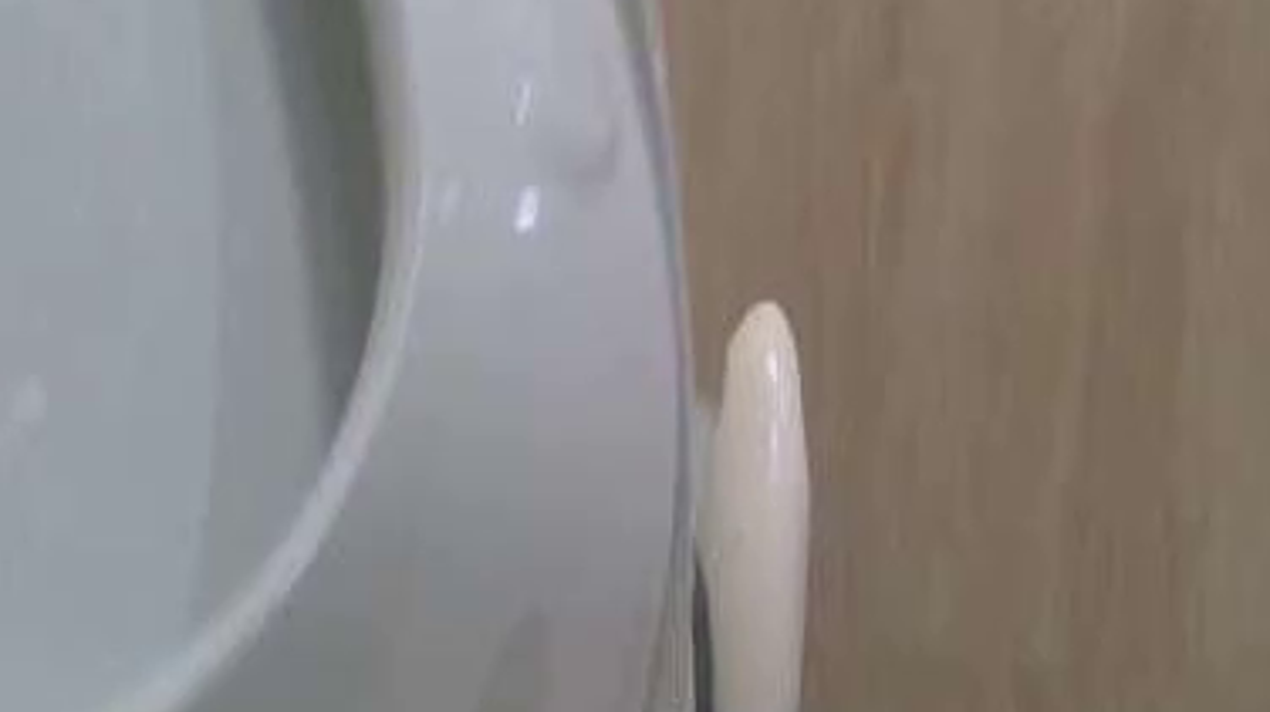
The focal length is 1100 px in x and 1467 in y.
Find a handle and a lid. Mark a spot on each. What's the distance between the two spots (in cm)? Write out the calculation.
Handle: at (754, 561), depth ≈ 20.7 cm
Lid: at (18, 295), depth ≈ 24.1 cm
Gap across the image ≈ 16.5 cm
Depth gap = 24.1 - 20.7 = 3.4 cm
Distance = √(gap across the image² + depth gap²) = √(16.5² + 3.4²) = 16.8 cm
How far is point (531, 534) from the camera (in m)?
0.26
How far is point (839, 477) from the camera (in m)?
0.61
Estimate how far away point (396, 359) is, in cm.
23.8
